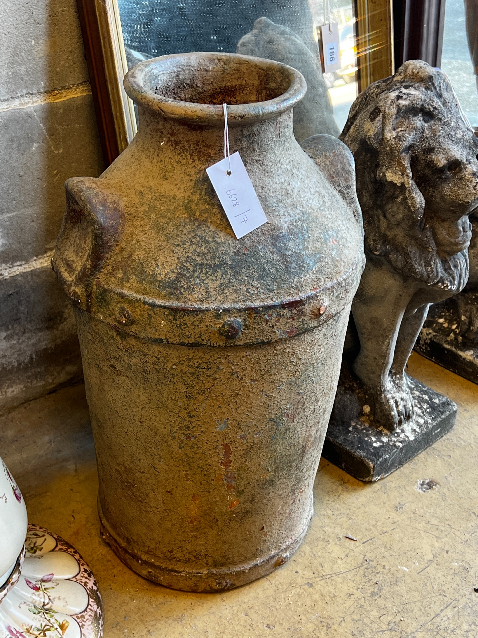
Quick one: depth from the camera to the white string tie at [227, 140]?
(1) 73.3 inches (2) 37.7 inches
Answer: (2) 37.7 inches
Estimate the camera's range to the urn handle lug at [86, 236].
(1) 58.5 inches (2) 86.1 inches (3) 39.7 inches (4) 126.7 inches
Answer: (3) 39.7 inches
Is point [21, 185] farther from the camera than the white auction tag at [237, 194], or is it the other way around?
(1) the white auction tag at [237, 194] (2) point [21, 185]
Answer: (2) point [21, 185]
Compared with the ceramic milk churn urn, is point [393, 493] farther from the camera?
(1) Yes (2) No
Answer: (1) Yes
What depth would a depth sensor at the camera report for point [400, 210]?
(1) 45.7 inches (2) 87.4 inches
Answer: (1) 45.7 inches
